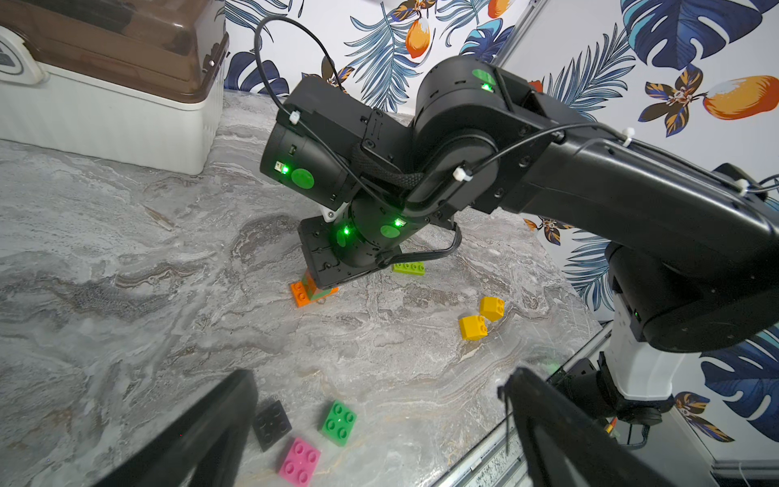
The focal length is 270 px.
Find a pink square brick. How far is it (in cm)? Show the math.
Location: (301, 460)
Edge pixels: (286, 457), (315, 469)
Size in pixels = √((315 - 286)² + (469 - 457)²) = 31 px
Actual size ≈ 3.2 cm
Distance = focal length · actual size / size in pixels = 270 · 3.2 / 31 = 27.9 cm
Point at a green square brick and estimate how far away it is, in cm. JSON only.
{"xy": [339, 423], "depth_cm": 31.4}
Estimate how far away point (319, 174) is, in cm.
19.3
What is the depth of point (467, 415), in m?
0.399
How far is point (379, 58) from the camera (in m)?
0.685
